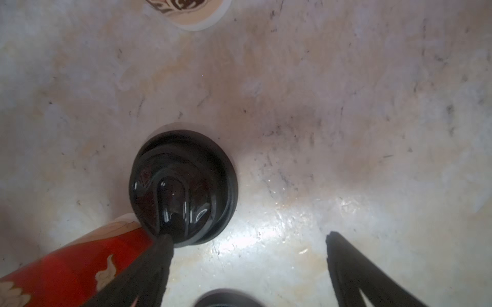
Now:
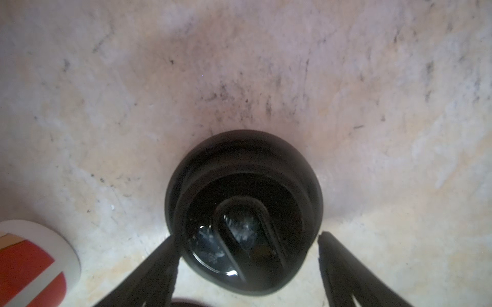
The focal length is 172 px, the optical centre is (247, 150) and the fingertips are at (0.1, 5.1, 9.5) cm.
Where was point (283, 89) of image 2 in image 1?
[323, 127]
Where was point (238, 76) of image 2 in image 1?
[289, 119]
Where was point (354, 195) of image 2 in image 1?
[387, 214]
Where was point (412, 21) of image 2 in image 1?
[429, 75]
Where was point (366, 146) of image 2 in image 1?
[396, 172]
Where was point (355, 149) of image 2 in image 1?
[386, 174]
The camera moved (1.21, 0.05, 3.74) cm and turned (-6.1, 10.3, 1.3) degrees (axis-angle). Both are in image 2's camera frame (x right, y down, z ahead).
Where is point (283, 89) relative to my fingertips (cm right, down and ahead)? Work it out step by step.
In image 1: (323, 127)
Lens distortion: small, but non-square pixels can throw off triangulation
Depth ≈ 9.0 cm
Right of the camera ≈ 1.9 cm
Down from the camera ≈ -3.0 cm
From the fingertips = (right, down, depth) − fingertips = (1.9, -3.0, 9.0) − (0.1, 5.1, 9.5) = (1.8, -8.1, -0.5) cm
Between the fingers? no
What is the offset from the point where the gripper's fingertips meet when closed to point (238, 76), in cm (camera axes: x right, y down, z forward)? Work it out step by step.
In image 1: (289, 119)
Lens distortion: small
Without the rotation = (289, 119) rotated by (6.1, -10.3, -1.3) degrees = (257, 100)
Parallax in y = 100 − 76 = 24 px
Pixels from centre = 100 − 150 = -50 px
Depth = (focal length × move down − pixels from centre × move ahead) ÷ parallax = (172 × 0.05 − (-50) × 3.74) ÷ 24 = (8.6 − (-187)) ÷ 24 = 195.6 ÷ 24 = 8.2 cm
Right of the camera ≈ -0.4 cm
Down from the camera ≈ -3.3 cm
From the fingertips = (right, down, depth) − fingertips = (-0.4, -3.3, 8.2) − (0.1, 5.1, 9.5) = (-0.5, -8.4, -1.3) cm
Between the fingers? no
